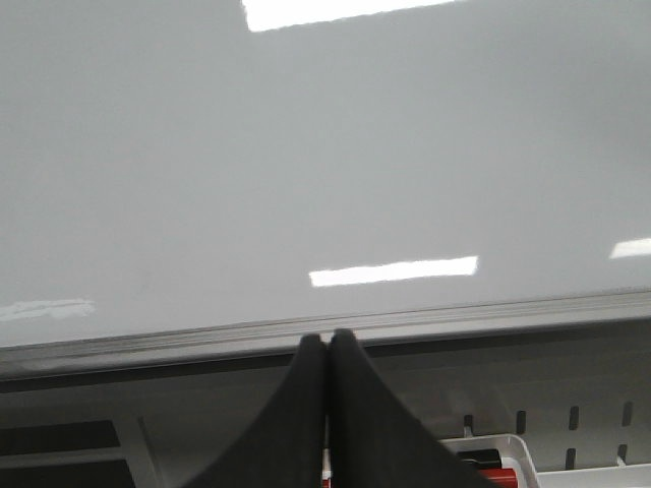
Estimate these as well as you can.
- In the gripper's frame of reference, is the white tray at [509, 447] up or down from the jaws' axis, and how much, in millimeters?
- Down: 218mm
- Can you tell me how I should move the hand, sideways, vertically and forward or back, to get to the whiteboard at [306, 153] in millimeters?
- Left: 13mm / up: 5mm / forward: 228mm
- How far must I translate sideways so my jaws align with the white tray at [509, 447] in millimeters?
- Right: 140mm
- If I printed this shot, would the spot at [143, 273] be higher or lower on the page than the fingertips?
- Higher
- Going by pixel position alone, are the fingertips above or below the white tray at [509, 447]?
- Above
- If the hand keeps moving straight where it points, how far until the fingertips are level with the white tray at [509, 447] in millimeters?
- 202mm
